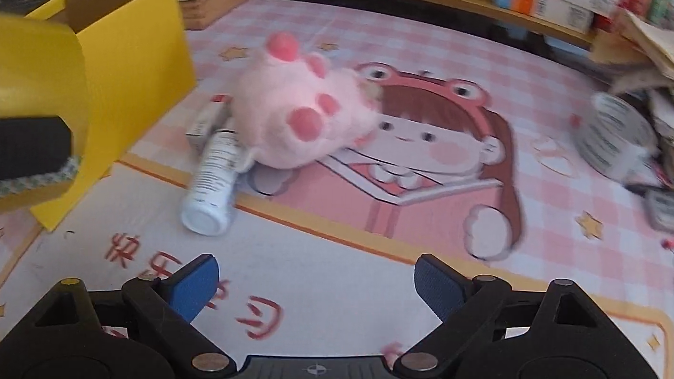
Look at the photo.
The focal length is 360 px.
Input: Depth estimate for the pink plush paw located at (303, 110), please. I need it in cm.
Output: Estimated at 20.4 centimeters.
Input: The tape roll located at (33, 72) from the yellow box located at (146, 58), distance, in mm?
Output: Close to 211 millimeters.
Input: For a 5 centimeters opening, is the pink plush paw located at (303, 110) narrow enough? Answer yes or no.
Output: yes
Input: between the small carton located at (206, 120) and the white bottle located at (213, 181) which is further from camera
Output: The small carton, I'd say.
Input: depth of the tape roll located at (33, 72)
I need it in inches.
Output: Close to 3.2 inches.
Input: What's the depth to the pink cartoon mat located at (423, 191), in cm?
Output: It's about 24.4 centimeters away.
